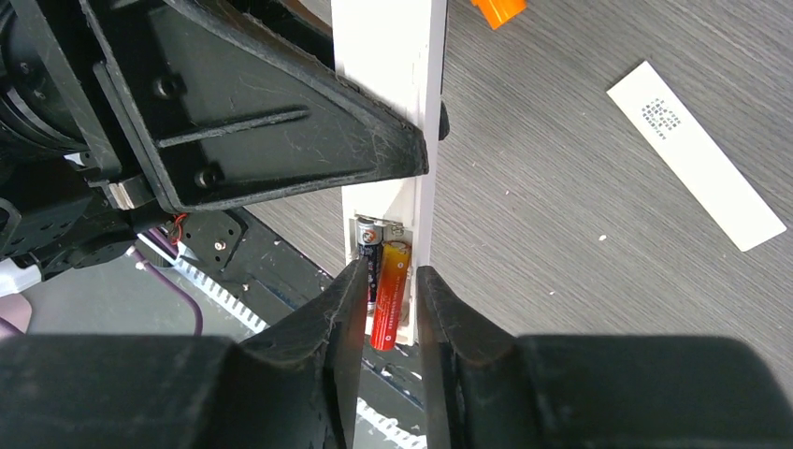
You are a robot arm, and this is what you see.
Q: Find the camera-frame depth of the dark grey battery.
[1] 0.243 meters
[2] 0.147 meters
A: 2
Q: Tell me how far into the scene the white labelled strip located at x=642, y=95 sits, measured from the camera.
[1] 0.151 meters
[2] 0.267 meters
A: 2
